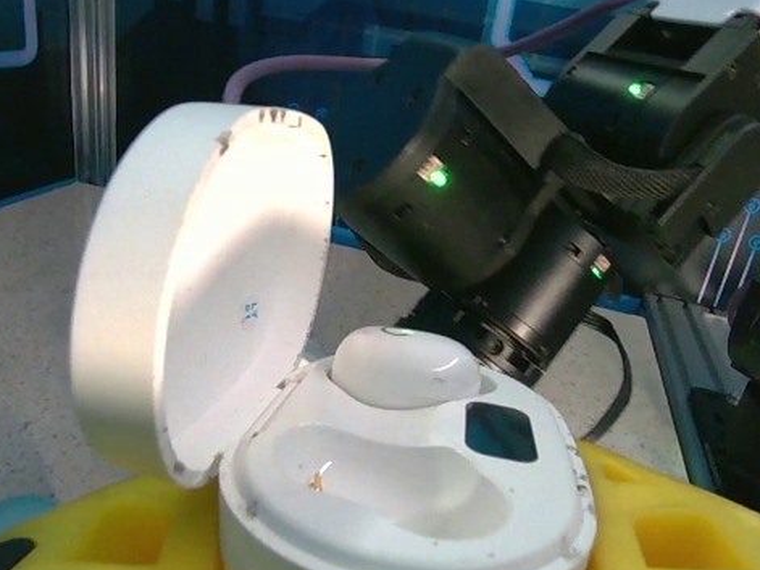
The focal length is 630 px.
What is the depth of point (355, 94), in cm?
20.6
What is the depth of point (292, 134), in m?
0.079
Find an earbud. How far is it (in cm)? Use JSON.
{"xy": [394, 368], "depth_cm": 7.5}
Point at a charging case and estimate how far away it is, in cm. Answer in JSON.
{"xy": [430, 519], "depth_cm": 5.8}
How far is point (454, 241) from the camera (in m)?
0.191
